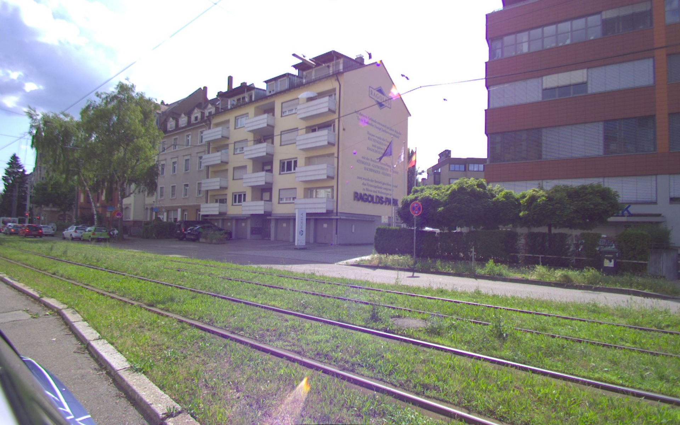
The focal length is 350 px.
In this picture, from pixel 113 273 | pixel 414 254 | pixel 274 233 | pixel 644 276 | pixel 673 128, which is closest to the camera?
pixel 113 273

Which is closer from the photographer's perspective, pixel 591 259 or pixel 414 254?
pixel 591 259

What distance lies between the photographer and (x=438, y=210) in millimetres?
17264

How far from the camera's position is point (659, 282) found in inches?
426

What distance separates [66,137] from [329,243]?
29655 mm

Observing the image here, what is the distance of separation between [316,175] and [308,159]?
3.51 meters

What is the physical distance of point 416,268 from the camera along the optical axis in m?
14.8

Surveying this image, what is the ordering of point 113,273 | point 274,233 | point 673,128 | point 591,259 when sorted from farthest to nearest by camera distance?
1. point 274,233
2. point 673,128
3. point 591,259
4. point 113,273

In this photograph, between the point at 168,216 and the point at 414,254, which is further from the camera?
the point at 168,216

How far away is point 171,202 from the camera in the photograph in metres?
47.9

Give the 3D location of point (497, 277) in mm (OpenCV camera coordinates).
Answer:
(5873, 2327, 12744)

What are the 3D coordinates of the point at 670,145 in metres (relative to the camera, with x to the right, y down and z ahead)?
(23.47, -4.47, 24.72)

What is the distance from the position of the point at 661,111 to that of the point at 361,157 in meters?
22.1

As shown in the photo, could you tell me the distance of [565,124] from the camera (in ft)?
92.3

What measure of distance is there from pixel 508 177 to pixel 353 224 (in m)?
13.8

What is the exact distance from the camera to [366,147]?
33152 mm

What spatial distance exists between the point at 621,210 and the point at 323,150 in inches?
857

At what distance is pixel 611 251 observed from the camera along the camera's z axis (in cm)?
1336

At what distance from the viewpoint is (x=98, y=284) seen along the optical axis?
846 cm

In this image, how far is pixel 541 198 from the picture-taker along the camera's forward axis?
15.2 m

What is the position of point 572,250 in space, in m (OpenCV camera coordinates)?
(10.11, 1.61, 15.04)

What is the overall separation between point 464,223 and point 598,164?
57.7 feet

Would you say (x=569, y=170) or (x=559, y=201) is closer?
(x=559, y=201)
